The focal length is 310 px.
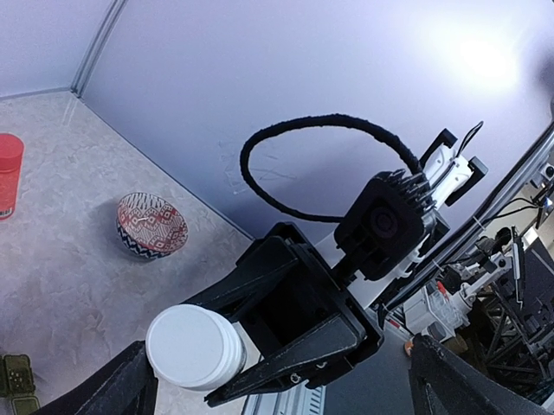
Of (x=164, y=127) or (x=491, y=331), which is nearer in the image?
(x=164, y=127)

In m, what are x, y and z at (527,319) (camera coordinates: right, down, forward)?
(3.118, 1.394, 2.749)

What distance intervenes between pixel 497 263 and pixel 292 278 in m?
0.814

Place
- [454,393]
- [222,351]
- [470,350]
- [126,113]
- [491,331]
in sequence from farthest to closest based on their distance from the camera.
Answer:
[491,331]
[470,350]
[126,113]
[222,351]
[454,393]

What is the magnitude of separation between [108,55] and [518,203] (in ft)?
3.572

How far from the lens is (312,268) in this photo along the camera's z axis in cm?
17.1

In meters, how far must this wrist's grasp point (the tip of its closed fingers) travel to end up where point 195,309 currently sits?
0.033

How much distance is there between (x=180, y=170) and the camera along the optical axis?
0.730m

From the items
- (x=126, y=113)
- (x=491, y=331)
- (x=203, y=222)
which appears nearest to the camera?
(x=203, y=222)

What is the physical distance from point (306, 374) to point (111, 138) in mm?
638

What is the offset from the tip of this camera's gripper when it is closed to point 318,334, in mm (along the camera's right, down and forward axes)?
(18, 10, 43)

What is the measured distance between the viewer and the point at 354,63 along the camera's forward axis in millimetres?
573

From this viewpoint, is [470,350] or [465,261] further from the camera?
[470,350]

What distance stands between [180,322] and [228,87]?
2.067ft

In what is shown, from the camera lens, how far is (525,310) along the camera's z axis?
285.5cm

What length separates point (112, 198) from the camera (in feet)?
1.575

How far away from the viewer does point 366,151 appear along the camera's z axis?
0.638 metres

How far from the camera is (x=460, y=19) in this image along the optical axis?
0.486 metres

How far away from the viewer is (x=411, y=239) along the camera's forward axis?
0.402 ft

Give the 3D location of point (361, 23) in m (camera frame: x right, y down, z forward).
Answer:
(0.172, -0.381, 0.538)

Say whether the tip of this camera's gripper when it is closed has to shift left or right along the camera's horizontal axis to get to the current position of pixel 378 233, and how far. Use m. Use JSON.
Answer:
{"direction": "right", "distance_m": 0.045}

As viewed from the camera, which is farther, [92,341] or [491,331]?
[491,331]

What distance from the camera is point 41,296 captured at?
0.906ft

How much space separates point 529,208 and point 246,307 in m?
0.707

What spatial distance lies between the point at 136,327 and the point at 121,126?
573mm

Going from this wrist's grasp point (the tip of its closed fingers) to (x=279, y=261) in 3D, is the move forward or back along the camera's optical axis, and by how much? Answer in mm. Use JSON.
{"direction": "forward", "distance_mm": 67}

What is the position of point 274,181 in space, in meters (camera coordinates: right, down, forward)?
(-0.008, -0.060, 0.699)
